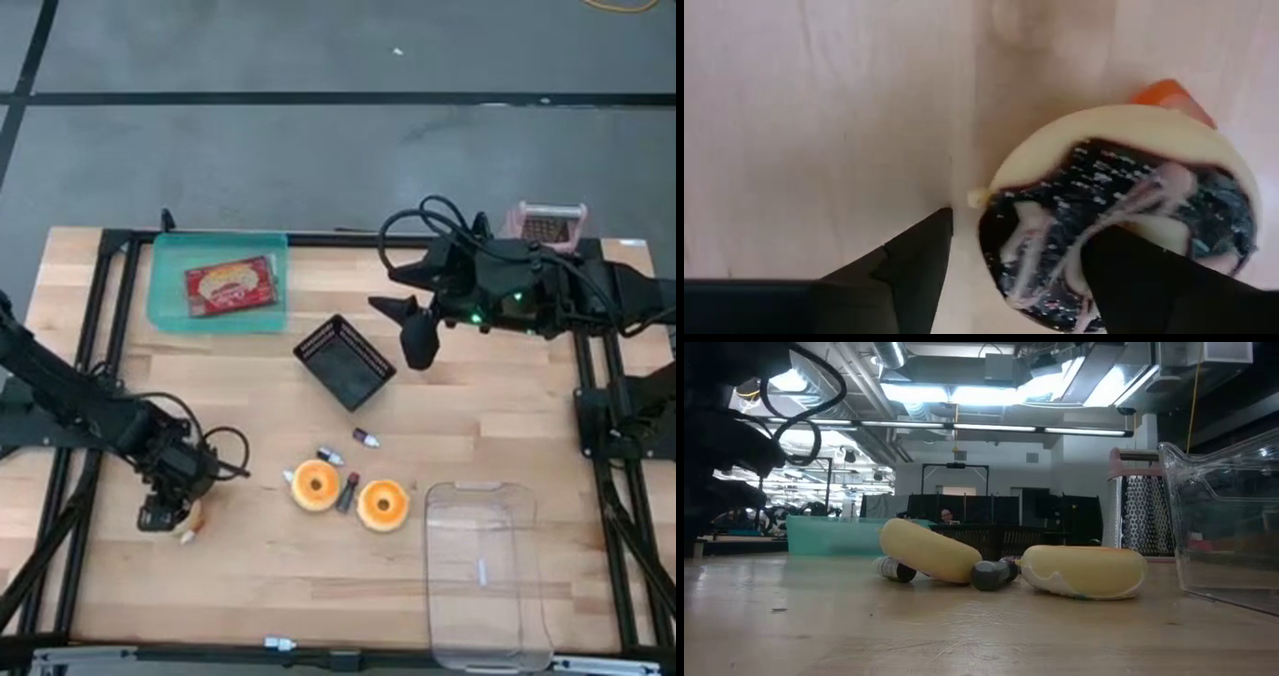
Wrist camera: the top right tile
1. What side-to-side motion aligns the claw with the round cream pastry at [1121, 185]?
right 2.8 centimetres
